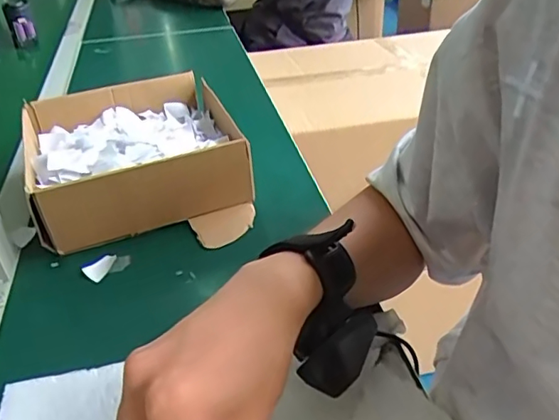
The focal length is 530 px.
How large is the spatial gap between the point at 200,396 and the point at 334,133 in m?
0.65

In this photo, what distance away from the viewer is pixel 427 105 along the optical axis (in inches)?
13.59

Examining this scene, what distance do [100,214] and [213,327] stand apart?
0.26m

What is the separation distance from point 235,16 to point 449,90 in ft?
4.53

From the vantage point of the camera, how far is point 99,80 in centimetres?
104.3

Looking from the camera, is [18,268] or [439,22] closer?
[18,268]

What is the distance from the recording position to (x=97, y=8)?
4.188 feet

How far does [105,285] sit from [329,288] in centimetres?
23.0

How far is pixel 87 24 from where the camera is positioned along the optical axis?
1249 mm

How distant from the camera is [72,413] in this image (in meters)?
0.34

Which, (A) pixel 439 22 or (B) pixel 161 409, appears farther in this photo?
(A) pixel 439 22

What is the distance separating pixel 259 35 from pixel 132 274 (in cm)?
108.0

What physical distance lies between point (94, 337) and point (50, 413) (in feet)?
0.29

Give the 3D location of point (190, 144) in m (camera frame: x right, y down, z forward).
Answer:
(-0.093, -0.069, 0.556)

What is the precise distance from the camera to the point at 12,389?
358mm

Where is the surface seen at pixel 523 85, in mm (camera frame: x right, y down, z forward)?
(128, -65, 279)

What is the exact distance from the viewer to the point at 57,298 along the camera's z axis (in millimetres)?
449

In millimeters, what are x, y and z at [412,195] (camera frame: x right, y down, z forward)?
(96, -11, 384)

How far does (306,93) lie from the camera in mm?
963

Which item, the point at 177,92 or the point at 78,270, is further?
the point at 177,92

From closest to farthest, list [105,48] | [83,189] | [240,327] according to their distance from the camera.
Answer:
[240,327], [83,189], [105,48]

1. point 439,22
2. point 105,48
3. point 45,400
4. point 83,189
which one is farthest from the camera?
point 439,22

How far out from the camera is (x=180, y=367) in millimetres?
242
